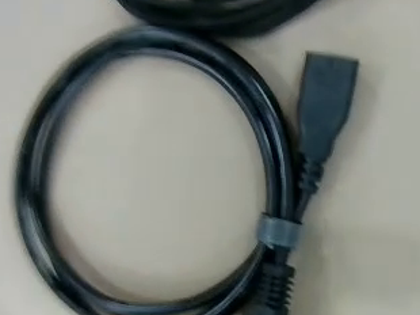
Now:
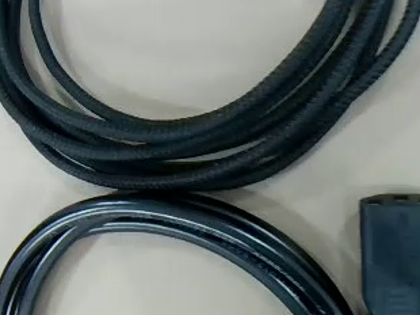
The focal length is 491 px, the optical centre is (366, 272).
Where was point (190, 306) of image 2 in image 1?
[182, 111]
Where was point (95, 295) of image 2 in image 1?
[118, 96]
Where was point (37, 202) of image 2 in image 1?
[98, 29]
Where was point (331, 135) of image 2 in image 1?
[302, 16]
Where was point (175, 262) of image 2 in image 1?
[181, 80]
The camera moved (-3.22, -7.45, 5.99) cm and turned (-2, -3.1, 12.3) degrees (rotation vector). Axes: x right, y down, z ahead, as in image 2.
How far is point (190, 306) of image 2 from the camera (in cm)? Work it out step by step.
Match in image 1: (182, 111)
Lens distortion: too large to triangulate
Estimated depth: about 15.2 cm
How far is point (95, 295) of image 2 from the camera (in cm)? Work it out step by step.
Match in image 1: (118, 96)
Lens distortion: too large to triangulate
Estimated depth: about 15.2 cm
